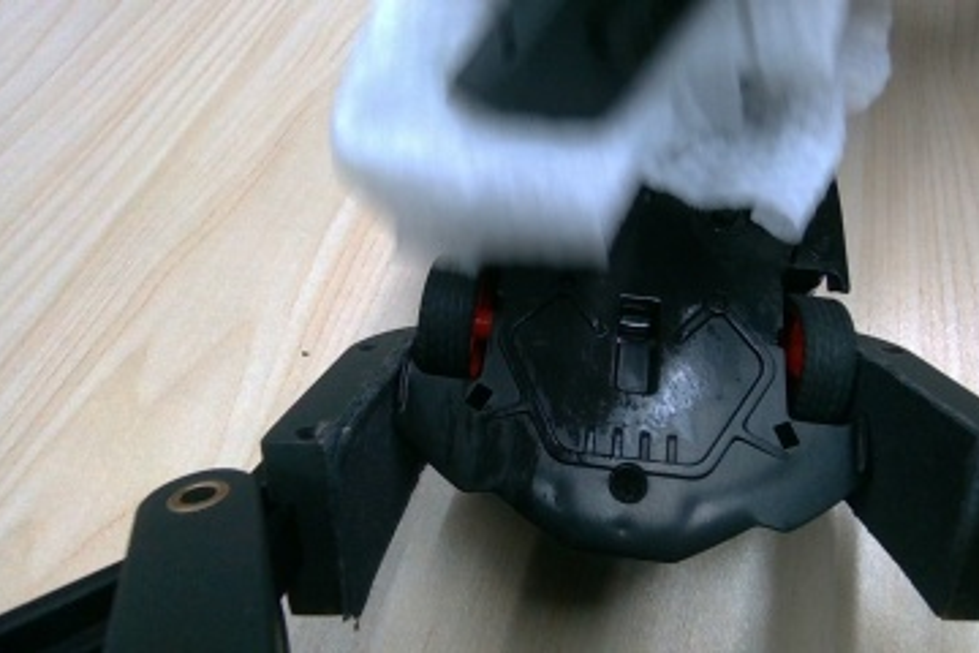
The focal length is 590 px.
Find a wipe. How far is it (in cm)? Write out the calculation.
Position in the image: (499, 186)
Edge pixels: (333, 133), (844, 133)
Size in the image = 844 - 333 = 511 px
Real size ≈ 6.7 cm
Depth = focal length · real size / size in the image = 590 · 6.7 / 511 = 7.7 cm
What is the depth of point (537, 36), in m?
0.08
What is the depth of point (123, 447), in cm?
12.4
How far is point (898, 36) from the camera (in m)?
0.16
